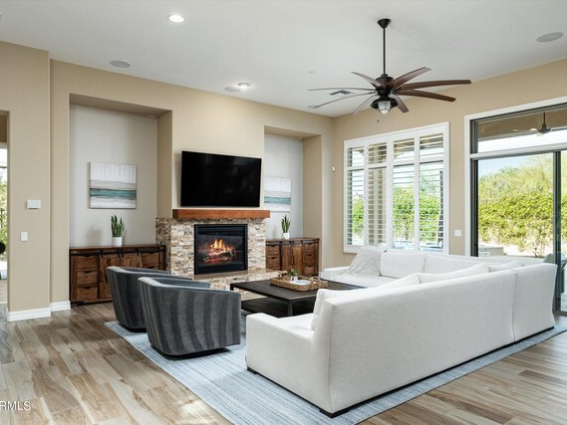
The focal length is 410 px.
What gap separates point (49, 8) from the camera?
4.31 meters

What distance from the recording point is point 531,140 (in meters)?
6.14

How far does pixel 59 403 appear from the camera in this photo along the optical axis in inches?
115

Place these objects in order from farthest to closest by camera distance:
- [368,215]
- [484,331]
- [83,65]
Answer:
[368,215] > [83,65] > [484,331]

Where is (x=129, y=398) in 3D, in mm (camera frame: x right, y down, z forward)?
(-1137, 1371, 3020)

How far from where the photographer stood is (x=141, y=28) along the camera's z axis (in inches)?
188

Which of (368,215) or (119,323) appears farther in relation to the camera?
(368,215)

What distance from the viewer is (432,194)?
7313 mm

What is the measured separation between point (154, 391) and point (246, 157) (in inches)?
201

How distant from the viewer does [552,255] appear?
5903 mm

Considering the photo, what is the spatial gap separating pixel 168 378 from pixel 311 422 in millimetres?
1331

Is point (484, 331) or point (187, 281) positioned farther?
point (187, 281)

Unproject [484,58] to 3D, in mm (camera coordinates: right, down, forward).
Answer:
(2766, -2123, 5706)

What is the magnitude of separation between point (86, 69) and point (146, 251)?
113 inches

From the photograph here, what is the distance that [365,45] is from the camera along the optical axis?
530 centimetres

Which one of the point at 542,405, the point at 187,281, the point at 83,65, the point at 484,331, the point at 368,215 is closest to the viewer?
the point at 542,405

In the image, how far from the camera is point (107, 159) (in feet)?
22.4

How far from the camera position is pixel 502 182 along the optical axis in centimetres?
646

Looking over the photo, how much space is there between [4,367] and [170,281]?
5.31 feet

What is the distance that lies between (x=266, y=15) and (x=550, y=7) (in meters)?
2.94

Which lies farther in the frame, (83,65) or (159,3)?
(83,65)

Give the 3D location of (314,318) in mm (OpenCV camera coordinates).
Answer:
(230, 794, 3074)

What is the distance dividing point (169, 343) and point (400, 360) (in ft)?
6.60
